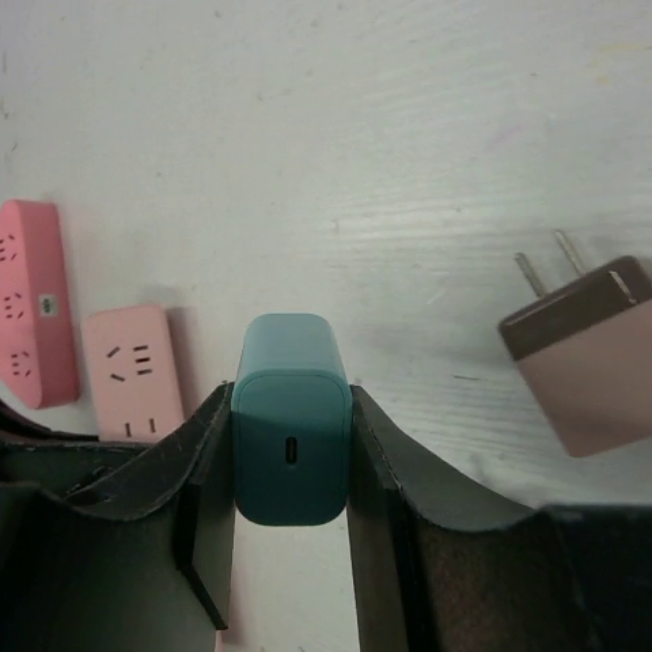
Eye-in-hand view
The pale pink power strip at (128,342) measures 4.7 centimetres across.
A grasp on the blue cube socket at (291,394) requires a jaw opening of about 2.7 centimetres.
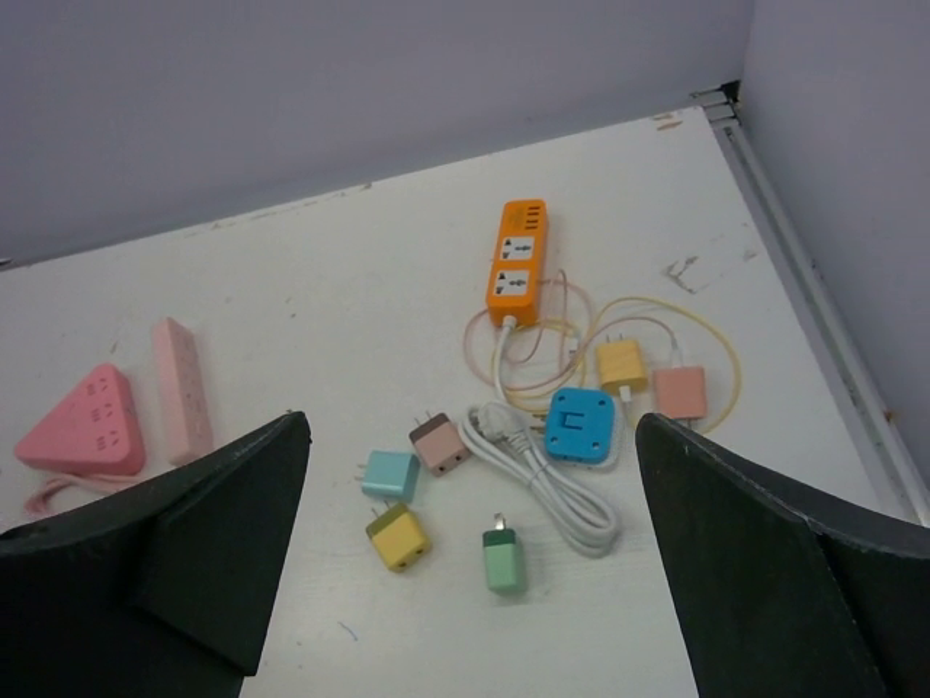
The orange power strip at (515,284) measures 5.2 centimetres across.
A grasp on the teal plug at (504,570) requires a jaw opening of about 3.0 centimetres.
